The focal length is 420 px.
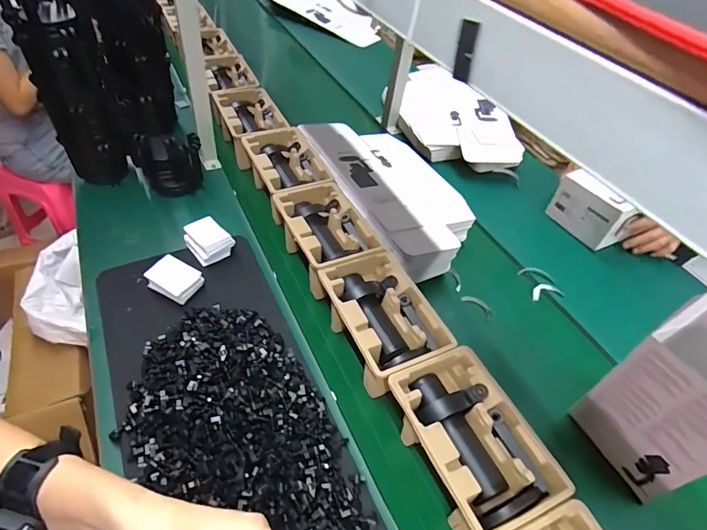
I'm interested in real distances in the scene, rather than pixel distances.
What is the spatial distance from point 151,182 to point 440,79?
35.54 inches

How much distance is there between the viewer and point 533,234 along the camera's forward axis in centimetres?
110.4

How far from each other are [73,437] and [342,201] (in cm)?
65.7

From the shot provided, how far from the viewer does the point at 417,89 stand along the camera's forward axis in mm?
1306

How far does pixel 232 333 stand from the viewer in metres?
0.694

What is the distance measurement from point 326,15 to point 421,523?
190.2cm

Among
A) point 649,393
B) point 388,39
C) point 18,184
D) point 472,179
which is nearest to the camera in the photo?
point 649,393

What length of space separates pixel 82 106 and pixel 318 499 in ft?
2.865

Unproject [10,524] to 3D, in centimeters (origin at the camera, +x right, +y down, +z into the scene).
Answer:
(-23.9, 18.1, 27.8)

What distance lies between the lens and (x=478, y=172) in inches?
47.07

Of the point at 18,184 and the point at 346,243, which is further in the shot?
the point at 18,184

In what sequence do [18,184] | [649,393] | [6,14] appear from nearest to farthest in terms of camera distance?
[649,393]
[6,14]
[18,184]

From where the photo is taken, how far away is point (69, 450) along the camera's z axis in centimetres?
30.5

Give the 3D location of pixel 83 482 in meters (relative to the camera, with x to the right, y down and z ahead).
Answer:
(-0.190, 0.153, 0.284)

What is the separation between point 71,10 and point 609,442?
1.206 meters

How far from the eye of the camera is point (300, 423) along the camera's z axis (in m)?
0.624

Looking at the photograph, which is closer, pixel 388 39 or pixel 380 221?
pixel 380 221

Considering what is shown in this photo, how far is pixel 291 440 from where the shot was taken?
60.1 cm

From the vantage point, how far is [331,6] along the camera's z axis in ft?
5.618

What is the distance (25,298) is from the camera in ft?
3.346

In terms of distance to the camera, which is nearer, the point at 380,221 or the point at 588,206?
the point at 380,221

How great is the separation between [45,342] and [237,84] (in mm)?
869

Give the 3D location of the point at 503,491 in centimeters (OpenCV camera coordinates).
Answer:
(19.6, 29.8, 57.2)
